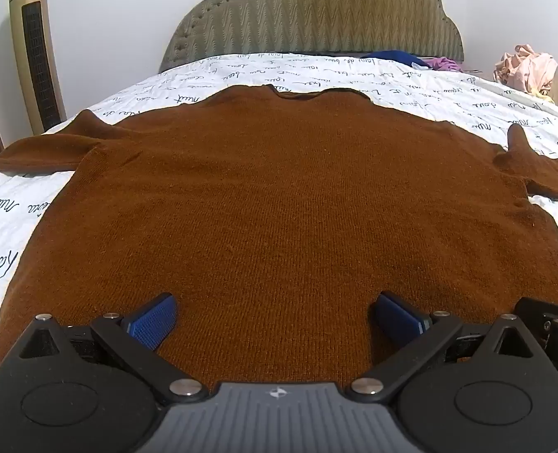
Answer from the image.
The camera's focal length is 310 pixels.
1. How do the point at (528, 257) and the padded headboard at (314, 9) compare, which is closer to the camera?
the point at (528, 257)
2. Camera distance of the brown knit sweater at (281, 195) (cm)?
roughly 21.6cm
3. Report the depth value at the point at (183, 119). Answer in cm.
roughly 33.4cm
